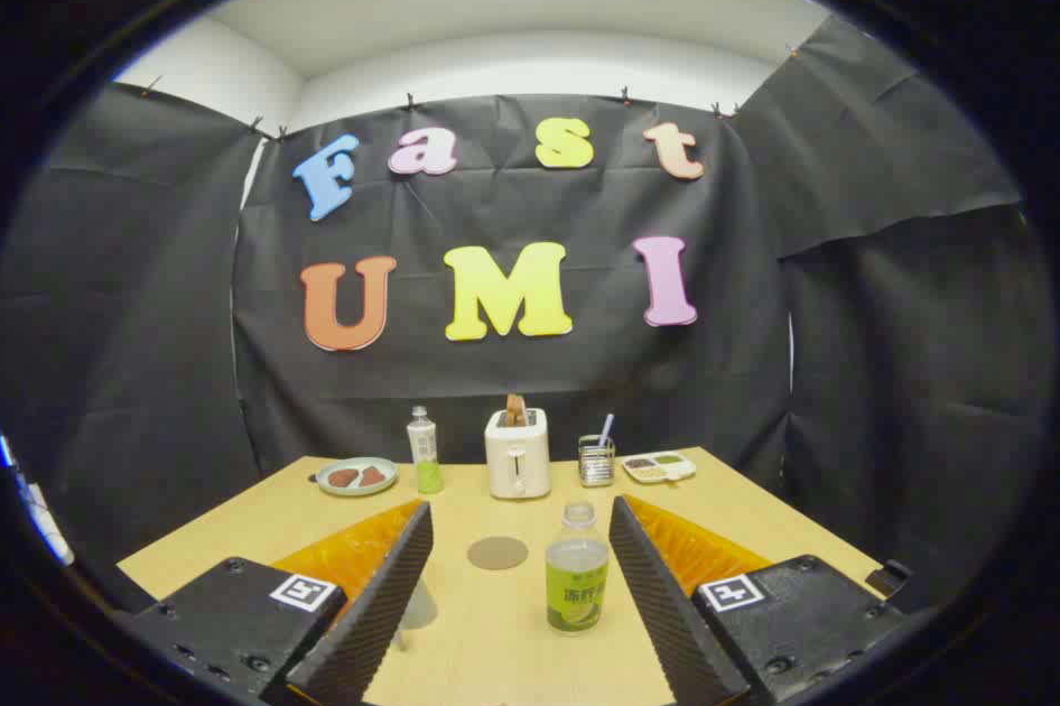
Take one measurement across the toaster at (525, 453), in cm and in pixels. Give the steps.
Real size ~ 12.0 cm
Edge pixels: (486, 456), (548, 452)
Size in pixels = sqrt((548 - 486)**2 + (456 - 452)**2) = 62 px
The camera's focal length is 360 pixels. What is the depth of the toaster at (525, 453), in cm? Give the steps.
Depth = focal length * real size / size in pixels = 360 * 12.0 / 62 = 69.7 cm
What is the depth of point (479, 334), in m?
0.978
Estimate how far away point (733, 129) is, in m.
0.933
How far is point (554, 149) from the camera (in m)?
0.989
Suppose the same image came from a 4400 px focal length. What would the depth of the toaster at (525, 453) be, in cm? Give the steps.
Depth = focal length * real size / size in pixels = 4400 * 12.0 / 62 = 851.6 cm
